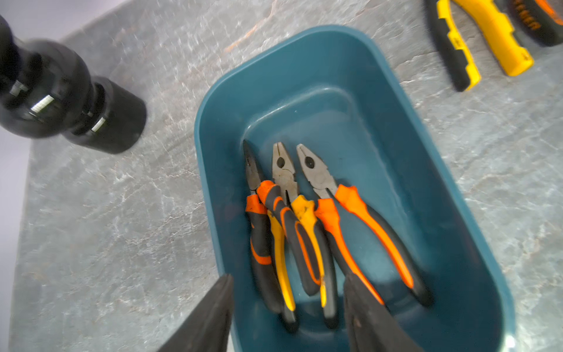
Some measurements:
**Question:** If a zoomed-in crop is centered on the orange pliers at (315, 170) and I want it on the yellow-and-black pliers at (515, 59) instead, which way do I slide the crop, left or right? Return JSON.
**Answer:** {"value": "right"}

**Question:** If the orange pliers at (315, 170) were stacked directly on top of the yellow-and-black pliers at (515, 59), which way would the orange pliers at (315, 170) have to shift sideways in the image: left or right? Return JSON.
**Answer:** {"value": "right"}

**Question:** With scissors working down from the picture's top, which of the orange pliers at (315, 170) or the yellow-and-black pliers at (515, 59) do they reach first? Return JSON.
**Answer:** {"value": "the yellow-and-black pliers"}

